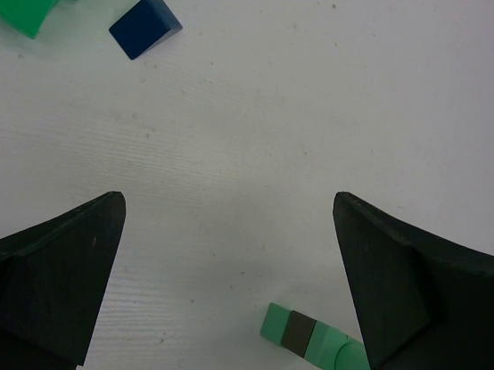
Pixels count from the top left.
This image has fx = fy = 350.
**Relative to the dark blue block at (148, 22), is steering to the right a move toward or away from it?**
away from

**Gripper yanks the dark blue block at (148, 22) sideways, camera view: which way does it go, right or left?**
right

